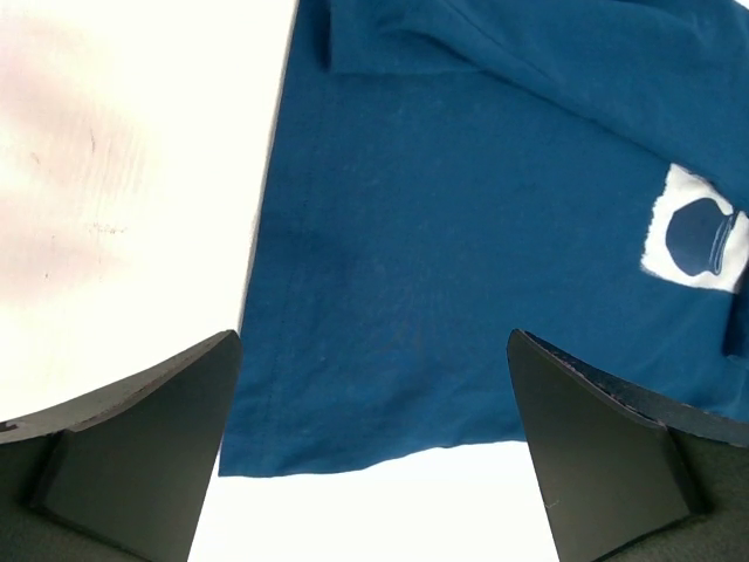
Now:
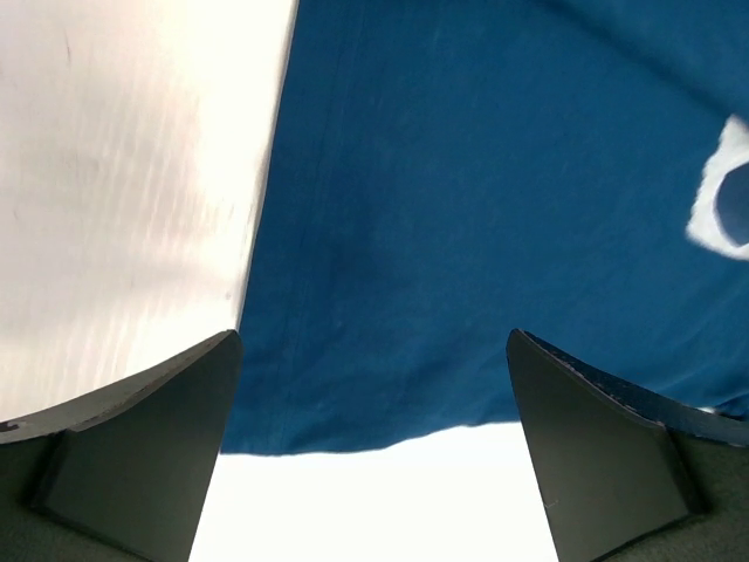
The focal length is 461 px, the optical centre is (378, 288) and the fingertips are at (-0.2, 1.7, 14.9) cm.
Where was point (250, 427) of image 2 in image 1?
[244, 451]
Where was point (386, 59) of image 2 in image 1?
[358, 132]
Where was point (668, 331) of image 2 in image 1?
[631, 356]
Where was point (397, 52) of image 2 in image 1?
[367, 126]
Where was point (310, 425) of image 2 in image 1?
[298, 449]
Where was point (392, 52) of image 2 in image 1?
[362, 126]
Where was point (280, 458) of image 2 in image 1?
[270, 480]
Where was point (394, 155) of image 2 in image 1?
[367, 212]
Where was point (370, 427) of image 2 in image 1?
[352, 450]
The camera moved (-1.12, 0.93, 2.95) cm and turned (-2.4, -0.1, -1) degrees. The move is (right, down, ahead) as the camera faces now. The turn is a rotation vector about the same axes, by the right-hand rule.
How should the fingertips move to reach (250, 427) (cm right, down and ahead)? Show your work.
Match in image 1: (244, 451)
Lens distortion: small
Corrected for the turn = (244, 451) rotated by (2.4, 0.1, 1) degrees = (244, 427)
Shift in x = 244 - 250 = -6 px, too small to triangulate
Depth ≈ 19.6 cm
Right of the camera = (x - centre x) · depth / focal length = (250 - 378) · 19.6 / 461 = -5.4 cm
Down from the camera = (y - centre y) · depth / focal length = (427 - 288) · 19.6 / 461 = 5.9 cm
From the fingertips = (right, down, depth) - fingertips = (-5.4, 5.9, 19.6) - (-0.2, 1.7, 14.9) = (-5.2, 4.2, 4.7) cm
Between the fingers? no
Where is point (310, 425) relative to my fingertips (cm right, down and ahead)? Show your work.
Match in image 1: (298, 449)
Lens distortion: small
Corrected for the turn = (298, 449) rotated by (2.4, 0.1, 1) degrees = (297, 426)
Shift in x = 297 - 310 = -13 px
Pixels from centre = 297 - 378 = -81 px
Depth = (focal length · move right - pixels from centre · move ahead) / shift = (461 · (-1.12) - (-81) · 2.95) / (-13) = (-516.32 - (-238.95)) / (-13) = -277.37 / (-13) = 21.3 cm
Right of the camera = (x - centre x) · depth / focal length = (310 - 378) · 21.3 / 461 = -3.1 cm
Down from the camera = (y - centre y) · depth / focal length = (425 - 288) · 21.3 / 461 = 6.3 cm
From the fingertips = (right, down, depth) - fingertips = (-3.1, 6.3, 21.3) - (-0.2, 1.7, 14.9) = (-2.9, 4.6, 6.4) cm
Between the fingers? no
